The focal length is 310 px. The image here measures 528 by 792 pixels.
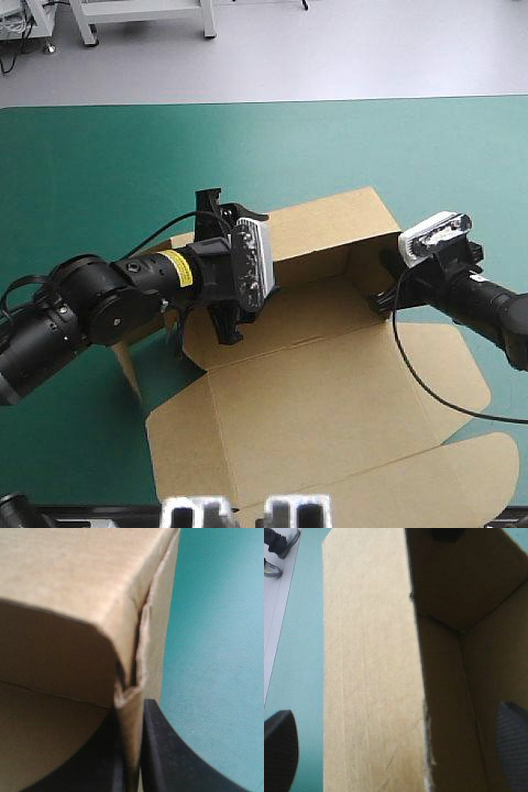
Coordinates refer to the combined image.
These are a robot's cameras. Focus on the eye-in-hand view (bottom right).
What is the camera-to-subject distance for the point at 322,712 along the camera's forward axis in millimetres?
497

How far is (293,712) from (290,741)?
1.517ft

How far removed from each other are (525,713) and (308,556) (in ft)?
2.096

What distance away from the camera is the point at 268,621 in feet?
8.537

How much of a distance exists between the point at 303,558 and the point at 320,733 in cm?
38.4

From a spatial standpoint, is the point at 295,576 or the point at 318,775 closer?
the point at 318,775

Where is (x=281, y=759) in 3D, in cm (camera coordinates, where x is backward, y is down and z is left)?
(-10.6, 3.3, 3.8)

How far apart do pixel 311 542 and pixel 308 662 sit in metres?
0.276

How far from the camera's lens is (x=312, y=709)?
516 mm

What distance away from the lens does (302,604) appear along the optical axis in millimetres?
623

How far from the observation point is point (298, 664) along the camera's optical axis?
1.893 feet

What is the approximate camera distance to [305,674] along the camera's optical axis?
0.556 m

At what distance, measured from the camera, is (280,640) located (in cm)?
64.2

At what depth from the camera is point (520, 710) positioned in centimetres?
10.8

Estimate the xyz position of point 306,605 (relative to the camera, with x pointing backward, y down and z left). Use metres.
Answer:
(-0.613, -0.107, 0.177)
